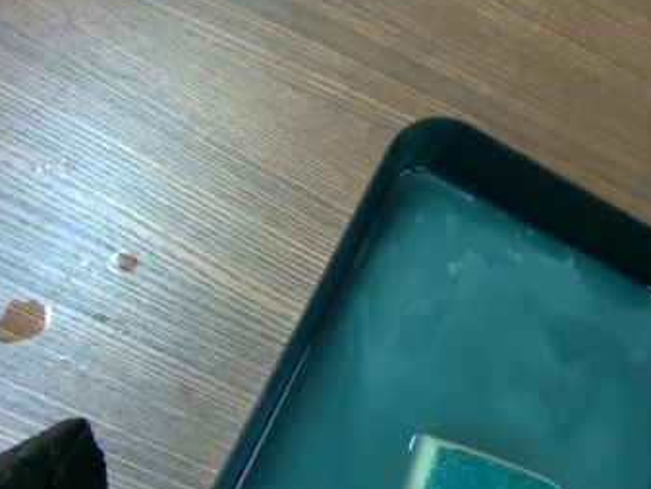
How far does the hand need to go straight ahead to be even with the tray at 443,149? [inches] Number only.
7.4

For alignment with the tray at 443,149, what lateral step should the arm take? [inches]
right: 0.5

